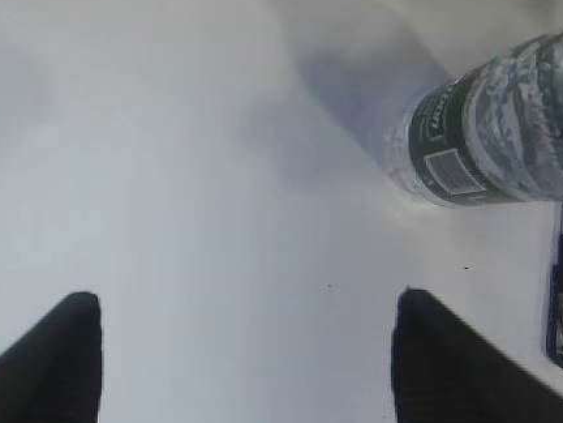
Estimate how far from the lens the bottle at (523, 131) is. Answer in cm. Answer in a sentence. The estimated depth of the bottle at (523, 131) from the camera is 22.4cm.
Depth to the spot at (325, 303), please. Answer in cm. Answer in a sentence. Measured from the camera, the spot at (325, 303) is 32.1cm away.
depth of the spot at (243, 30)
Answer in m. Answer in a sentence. The spot at (243, 30) has a depth from the camera of 0.317m.
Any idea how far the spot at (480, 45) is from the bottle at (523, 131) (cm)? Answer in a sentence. As the crow flies, the spot at (480, 45) to the bottle at (523, 131) is 13.6cm.
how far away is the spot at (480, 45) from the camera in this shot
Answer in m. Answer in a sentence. From the lens, the spot at (480, 45) is about 0.344m away.
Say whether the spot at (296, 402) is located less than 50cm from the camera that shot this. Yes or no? yes
